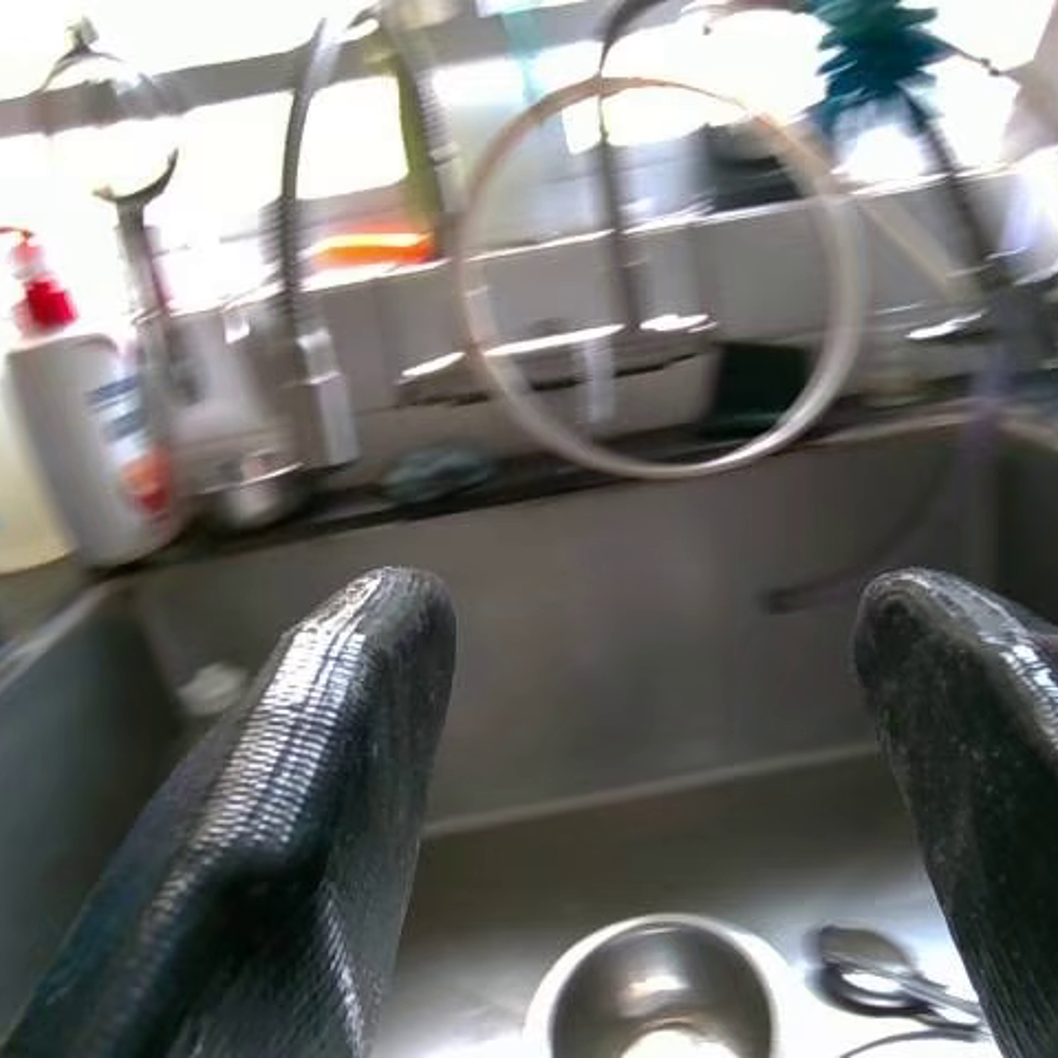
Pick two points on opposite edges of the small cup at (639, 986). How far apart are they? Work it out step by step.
Actual span: about 12.3 cm
Endpoints: (538, 986), (792, 986)
Span in the image = 792 - 538 = 254 px
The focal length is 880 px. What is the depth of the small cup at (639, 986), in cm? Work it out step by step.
Distance = focal length * actual span / span in the image = 880 * 12.3 / 254 = 42.6 cm
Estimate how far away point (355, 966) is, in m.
0.064
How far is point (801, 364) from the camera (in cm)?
55.8
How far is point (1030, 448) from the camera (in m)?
0.484
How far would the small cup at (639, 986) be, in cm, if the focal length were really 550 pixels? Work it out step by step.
Distance = focal length * actual span / span in the image = 550 * 12.3 / 254 = 26.6 cm
